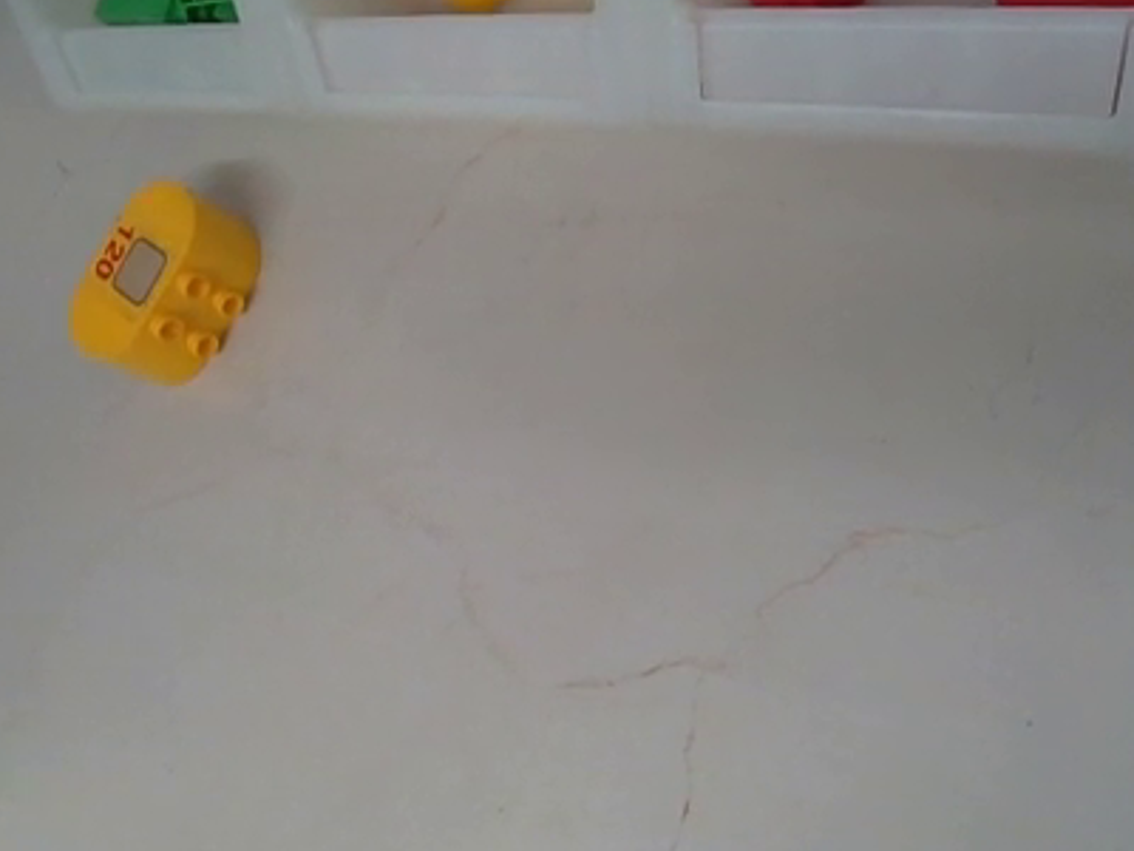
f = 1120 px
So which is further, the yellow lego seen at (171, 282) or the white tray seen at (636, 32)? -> yellow lego
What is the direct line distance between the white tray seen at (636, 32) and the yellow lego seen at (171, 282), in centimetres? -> 16.9
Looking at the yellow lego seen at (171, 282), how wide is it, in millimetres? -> 48
